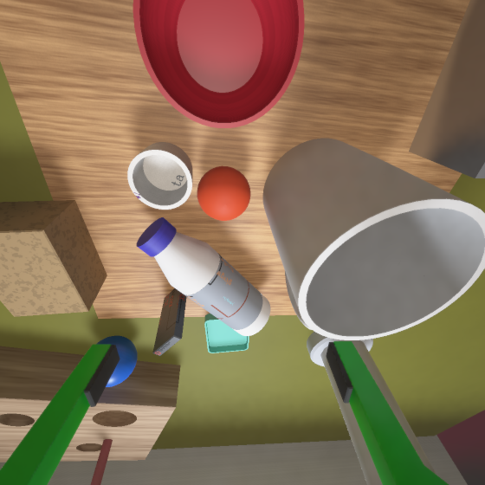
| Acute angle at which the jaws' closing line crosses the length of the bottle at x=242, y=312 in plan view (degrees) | 54 |
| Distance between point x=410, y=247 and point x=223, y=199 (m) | 0.127 |
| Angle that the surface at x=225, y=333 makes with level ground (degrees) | 0 |
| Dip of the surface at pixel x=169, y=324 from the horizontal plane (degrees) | 90 |
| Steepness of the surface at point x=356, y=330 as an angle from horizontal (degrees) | 90 |
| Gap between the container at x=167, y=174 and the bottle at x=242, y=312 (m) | 0.011 |
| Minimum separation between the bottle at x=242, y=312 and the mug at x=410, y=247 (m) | 0.038 |
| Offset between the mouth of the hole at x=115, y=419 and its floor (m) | 0.016 |
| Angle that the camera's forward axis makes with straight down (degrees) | 36 |
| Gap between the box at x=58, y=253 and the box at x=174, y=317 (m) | 0.062 |
